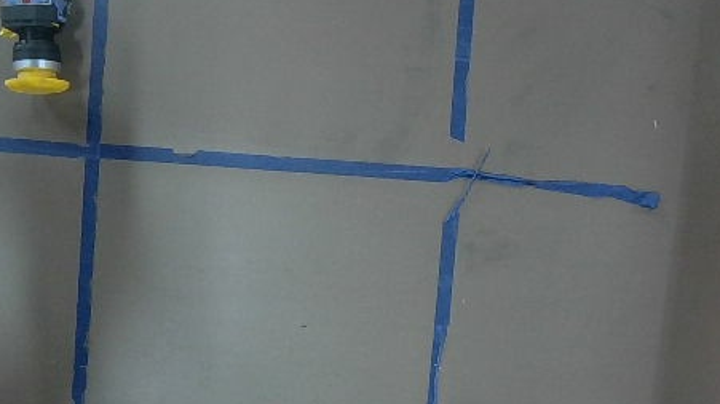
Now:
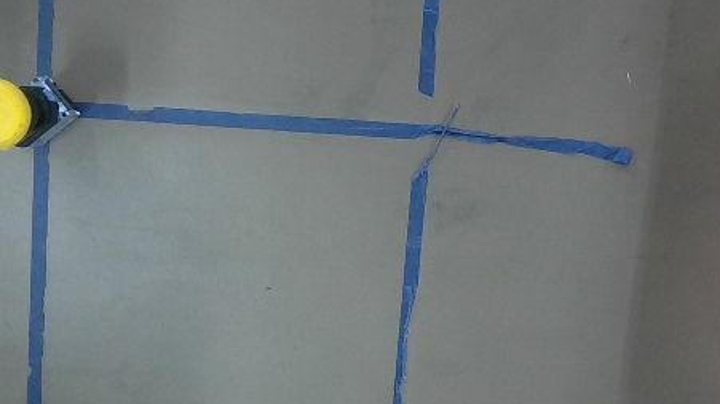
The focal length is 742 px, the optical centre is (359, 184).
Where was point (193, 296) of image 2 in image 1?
[231, 332]
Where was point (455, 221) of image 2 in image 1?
[486, 262]
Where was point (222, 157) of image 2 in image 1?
[261, 198]
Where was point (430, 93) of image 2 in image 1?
[461, 138]
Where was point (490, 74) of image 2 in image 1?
[520, 120]
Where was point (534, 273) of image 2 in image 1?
[563, 314]
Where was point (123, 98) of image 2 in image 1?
[169, 142]
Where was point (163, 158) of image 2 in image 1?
[205, 200]
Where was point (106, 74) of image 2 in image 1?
[152, 119]
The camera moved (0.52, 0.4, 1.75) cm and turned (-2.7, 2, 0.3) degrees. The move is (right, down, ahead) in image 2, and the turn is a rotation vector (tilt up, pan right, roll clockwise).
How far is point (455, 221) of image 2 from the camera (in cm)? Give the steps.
Match in image 1: (486, 262)
Lens distortion: small
Without the rotation = (486, 262) rotated by (2.7, -2, -0.3) degrees = (459, 226)
Parallax in y = 226 - 221 = 5 px, too small to triangulate
Estimated depth ≈ 48.0 cm
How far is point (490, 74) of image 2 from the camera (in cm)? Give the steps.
Match in image 1: (520, 120)
Lens distortion: small
Without the rotation = (520, 120) rotated by (2.7, -2, -0.3) degrees = (493, 84)
Parallax in y = 84 - 74 = 10 px
Pixels from centre = 84 - 184 = -100 px
Depth = (focal length · move down - pixels from centre · move ahead) / parallax = (742 · 0.4 - (-100) · 1.75) / 10 = (296.8 - (-175)) / 10 = 471.8 / 10 = 47.2 cm
